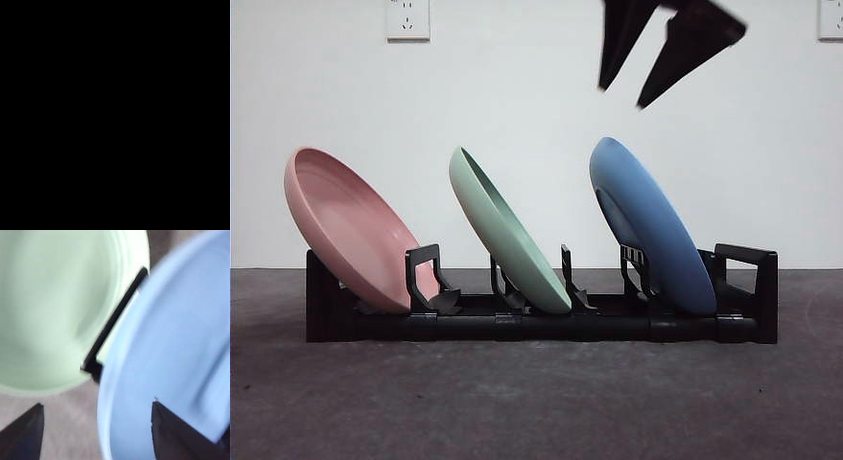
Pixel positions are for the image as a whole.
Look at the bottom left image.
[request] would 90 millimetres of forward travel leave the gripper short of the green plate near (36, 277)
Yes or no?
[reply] Yes.
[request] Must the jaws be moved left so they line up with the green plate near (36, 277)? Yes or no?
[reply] Yes.
